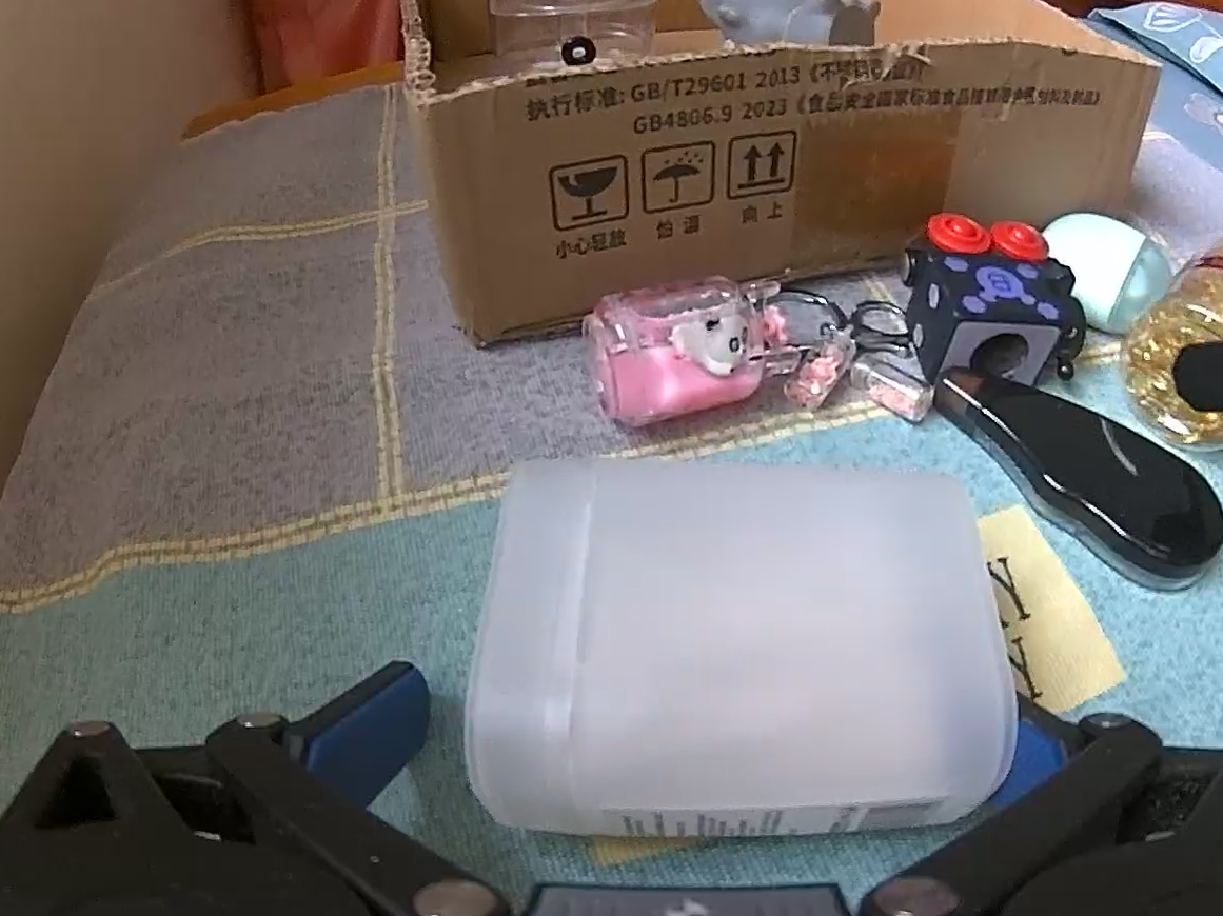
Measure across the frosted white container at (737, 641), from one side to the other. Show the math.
Physical size ≈ 6.1 cm
Edge pixels: (740, 462), (740, 836)
Size in pixels = 836 − 462 = 374 px
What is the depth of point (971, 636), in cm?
11.3
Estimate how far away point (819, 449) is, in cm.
19.5
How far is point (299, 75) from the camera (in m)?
0.644
